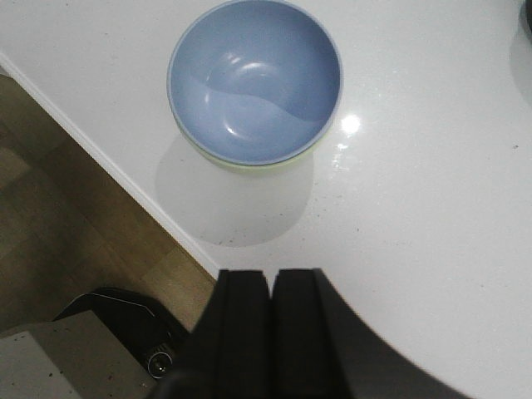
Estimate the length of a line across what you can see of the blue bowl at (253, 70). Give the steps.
Actual span: about 13.4 cm
Edges: (167, 82), (340, 82)
Span in the image = 340 - 167 = 173 px
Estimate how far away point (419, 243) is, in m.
0.342
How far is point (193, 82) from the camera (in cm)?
34.4
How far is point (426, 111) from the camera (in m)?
0.389
